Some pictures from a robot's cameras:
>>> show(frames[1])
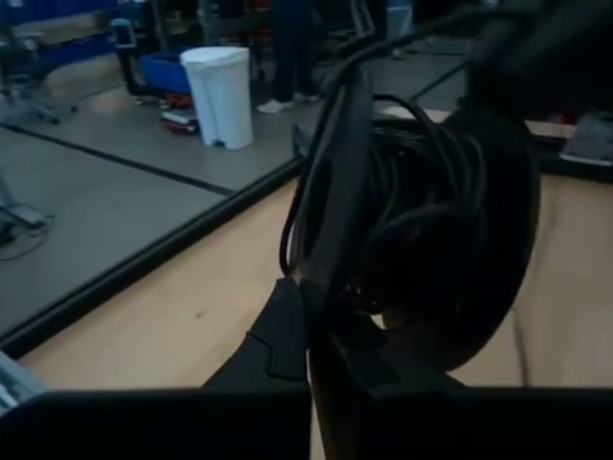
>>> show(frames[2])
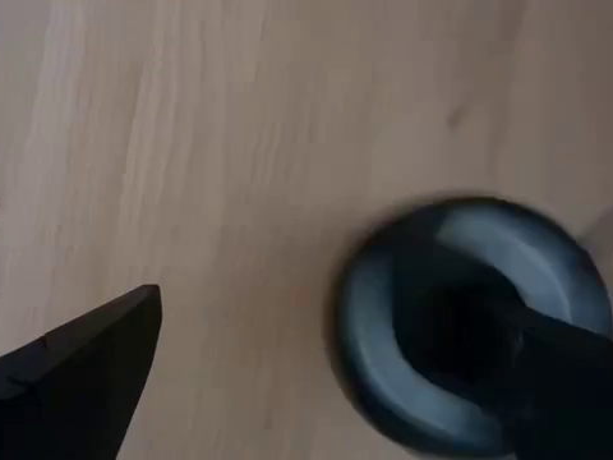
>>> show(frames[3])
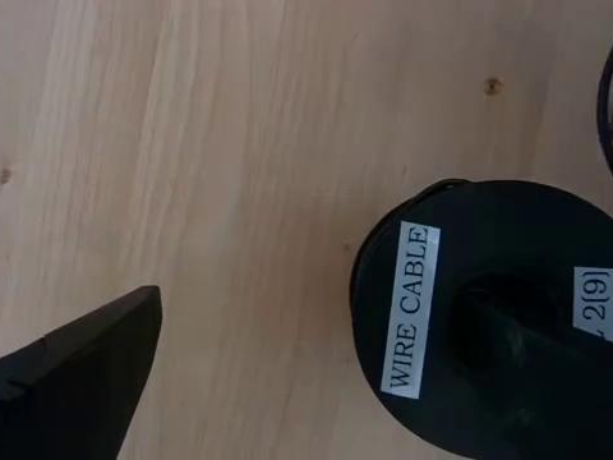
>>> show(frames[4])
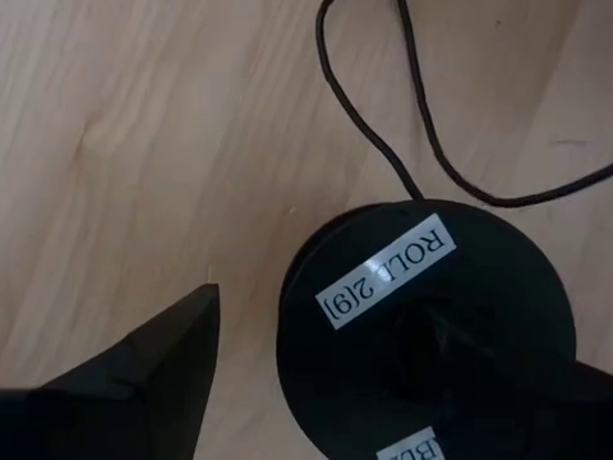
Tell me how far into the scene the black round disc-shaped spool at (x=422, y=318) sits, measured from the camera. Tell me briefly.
The black round disc-shaped spool at (x=422, y=318) sits about 0.3 feet away.
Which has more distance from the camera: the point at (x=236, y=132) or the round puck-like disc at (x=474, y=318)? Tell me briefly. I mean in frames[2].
The point at (x=236, y=132), it's more distant.
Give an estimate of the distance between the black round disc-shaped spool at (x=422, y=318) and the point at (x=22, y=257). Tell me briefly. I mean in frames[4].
~0.4 feet
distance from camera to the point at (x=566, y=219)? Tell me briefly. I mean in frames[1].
Close to 1.5 feet.
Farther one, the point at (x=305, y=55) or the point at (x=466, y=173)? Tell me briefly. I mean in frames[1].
the point at (x=305, y=55)
